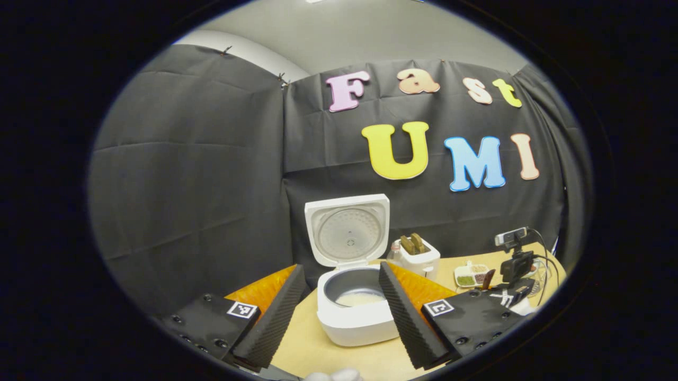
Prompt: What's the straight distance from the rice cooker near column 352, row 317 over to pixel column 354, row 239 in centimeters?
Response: 30.6 cm

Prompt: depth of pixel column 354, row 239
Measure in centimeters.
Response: 55.0 cm

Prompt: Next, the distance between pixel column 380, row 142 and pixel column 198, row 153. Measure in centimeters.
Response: 92.4 cm

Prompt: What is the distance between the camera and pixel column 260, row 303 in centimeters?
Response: 7.5 cm

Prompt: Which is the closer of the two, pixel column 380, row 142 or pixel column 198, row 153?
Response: pixel column 198, row 153

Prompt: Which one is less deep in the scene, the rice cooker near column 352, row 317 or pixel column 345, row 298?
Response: the rice cooker near column 352, row 317

